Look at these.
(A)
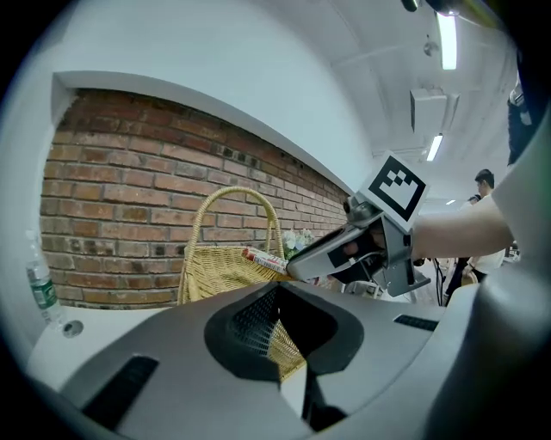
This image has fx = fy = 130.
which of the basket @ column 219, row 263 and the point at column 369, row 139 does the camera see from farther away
point at column 369, row 139
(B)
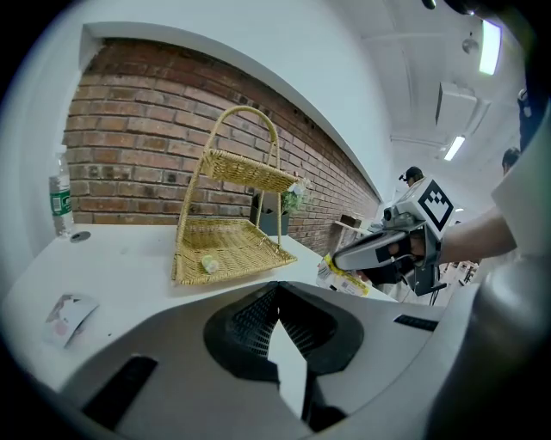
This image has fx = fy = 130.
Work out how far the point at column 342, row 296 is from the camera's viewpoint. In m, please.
0.068
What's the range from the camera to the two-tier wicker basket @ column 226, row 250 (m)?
0.298
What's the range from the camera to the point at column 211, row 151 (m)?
0.134
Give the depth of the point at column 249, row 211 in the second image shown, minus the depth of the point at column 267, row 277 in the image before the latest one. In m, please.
0.452
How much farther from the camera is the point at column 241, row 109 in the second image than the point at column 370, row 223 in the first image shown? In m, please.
0.087
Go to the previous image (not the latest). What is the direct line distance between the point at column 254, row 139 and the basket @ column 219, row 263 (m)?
0.592
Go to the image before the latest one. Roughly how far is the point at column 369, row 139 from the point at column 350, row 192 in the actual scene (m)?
2.258
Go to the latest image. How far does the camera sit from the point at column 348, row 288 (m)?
0.150
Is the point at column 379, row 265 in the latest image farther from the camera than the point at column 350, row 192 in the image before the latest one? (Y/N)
N.
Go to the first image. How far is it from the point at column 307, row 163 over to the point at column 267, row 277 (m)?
0.759
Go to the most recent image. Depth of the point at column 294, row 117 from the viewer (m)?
0.661
